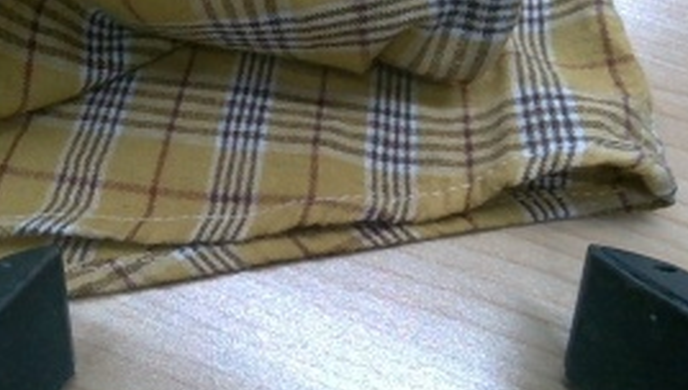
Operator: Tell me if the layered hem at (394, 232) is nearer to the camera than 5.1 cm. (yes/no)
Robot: No.
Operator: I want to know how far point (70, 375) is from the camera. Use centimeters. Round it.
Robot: The range from the camera to point (70, 375) is 9 cm.
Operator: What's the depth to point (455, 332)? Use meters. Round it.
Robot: The estimated depth of point (455, 332) from the camera is 0.11 m.
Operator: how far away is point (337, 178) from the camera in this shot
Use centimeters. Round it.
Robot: In camera coordinates, point (337, 178) has a depth of 12 cm.
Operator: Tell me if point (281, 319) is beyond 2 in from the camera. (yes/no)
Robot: Yes.
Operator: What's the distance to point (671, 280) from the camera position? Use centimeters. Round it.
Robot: The z-distance from the camera to point (671, 280) is 8 cm.
